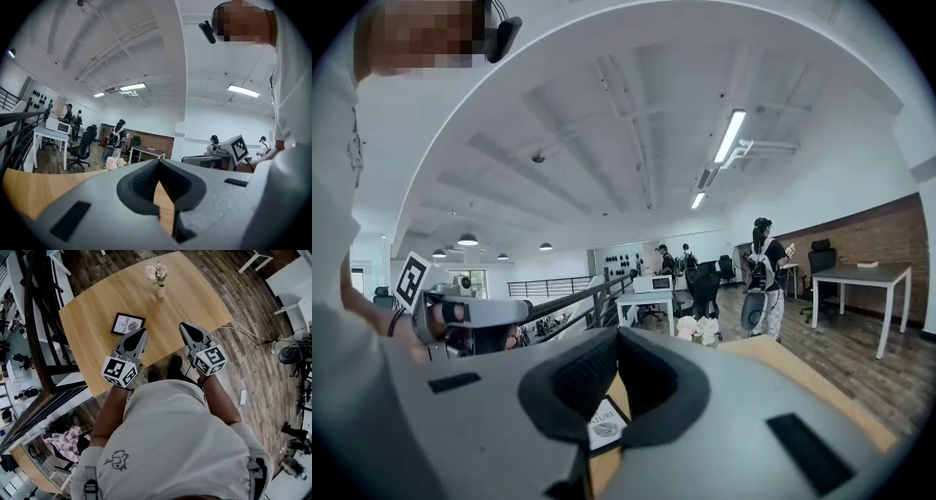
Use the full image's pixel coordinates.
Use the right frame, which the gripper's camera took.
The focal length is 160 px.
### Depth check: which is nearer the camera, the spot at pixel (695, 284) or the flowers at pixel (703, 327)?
flowers at pixel (703, 327)

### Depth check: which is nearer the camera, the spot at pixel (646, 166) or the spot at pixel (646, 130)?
spot at pixel (646, 130)

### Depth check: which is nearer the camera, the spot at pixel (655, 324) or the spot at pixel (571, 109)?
spot at pixel (571, 109)

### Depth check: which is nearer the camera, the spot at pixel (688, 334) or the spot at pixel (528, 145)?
spot at pixel (688, 334)

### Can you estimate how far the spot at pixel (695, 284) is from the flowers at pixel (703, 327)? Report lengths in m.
1.57

